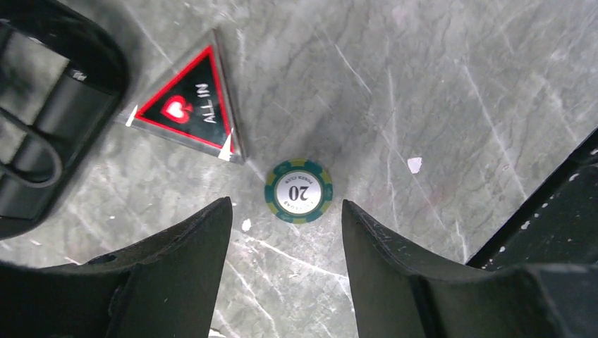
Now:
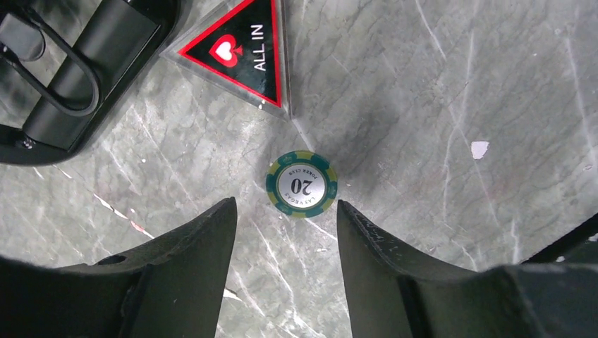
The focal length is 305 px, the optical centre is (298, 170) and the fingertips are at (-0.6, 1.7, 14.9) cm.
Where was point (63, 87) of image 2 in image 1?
[25, 162]
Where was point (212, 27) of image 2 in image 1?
[162, 91]
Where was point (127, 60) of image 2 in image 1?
[84, 129]
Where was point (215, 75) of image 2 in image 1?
[170, 132]
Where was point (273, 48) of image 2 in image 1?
[219, 102]
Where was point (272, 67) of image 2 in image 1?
[221, 118]
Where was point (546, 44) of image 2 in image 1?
[450, 72]
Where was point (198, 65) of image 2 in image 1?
[153, 125]
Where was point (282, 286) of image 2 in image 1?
[262, 315]
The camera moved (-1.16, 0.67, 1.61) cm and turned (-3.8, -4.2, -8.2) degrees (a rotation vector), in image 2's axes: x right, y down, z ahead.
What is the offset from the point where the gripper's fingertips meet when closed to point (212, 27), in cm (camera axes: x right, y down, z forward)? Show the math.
Match in image 1: (162, 91)
Lens distortion: small
With the camera's turn undone = (162, 91) rotated by (3.8, 4.2, 8.2) degrees = (199, 55)
Disparity in y = 55 − 27 = 28 px
Pixels from centre = 55 − 170 = -115 px
Depth = (focal length × move down − pixels from centre × move ahead) ÷ disparity = (305 × 0.67 − (-115) × 1.61) ÷ 28 = (204.35 − (-185.15)) ÷ 28 = 389.5 ÷ 28 = 13.9 cm
Right of the camera = (x − centre x) × depth ÷ focal length = (212 − 298) × 13.9 ÷ 305 = -3.9 cm
Down from the camera = (y − centre y) × depth ÷ focal length = (27 − 170) × 13.9 ÷ 305 = -6.5 cm
From the fingertips = (right, down, depth) − fingertips = (-3.9, -6.5, 13.9) − (-0.6, 1.7, 14.9) = (-3.3, -8.2, -1.0) cm
Between the fingers? no
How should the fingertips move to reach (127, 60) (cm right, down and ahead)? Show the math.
Match in image 1: (84, 129)
Lens distortion: small
With the camera's turn undone = (84, 129) rotated by (3.8, 4.2, 8.2) degrees = (122, 83)
Disparity in y = 83 − 60 = 23 px
Pixels from centre = 83 − 170 = -87 px
Depth = (focal length × move down − pixels from centre × move ahead) ÷ disparity = (305 × 0.67 − (-87) × 1.61) ÷ 23 = (204.35 − (-140.07)) ÷ 23 = 344.42 ÷ 23 = 15.0 cm
Right of the camera = (x − centre x) × depth ÷ focal length = (127 − 298) × 15.0 ÷ 305 = -8.4 cm
Down from the camera = (y − centre y) × depth ÷ focal length = (60 − 170) × 15.0 ÷ 305 = -5.4 cm
From the fingertips = (right, down, depth) − fingertips = (-8.4, -5.4, 15.0) − (-0.6, 1.7, 14.9) = (-7.8, -7.1, 0.1) cm
Between the fingers? no
